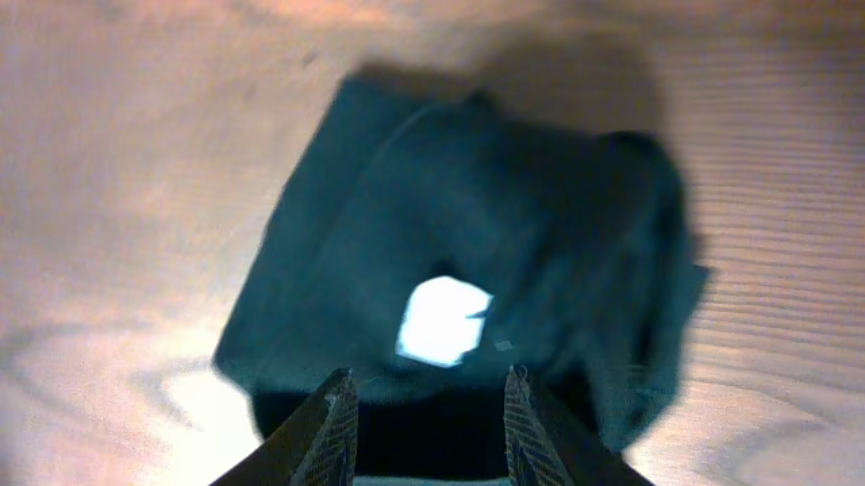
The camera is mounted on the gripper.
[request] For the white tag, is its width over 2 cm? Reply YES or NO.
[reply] YES.
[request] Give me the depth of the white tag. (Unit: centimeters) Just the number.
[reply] 18.8
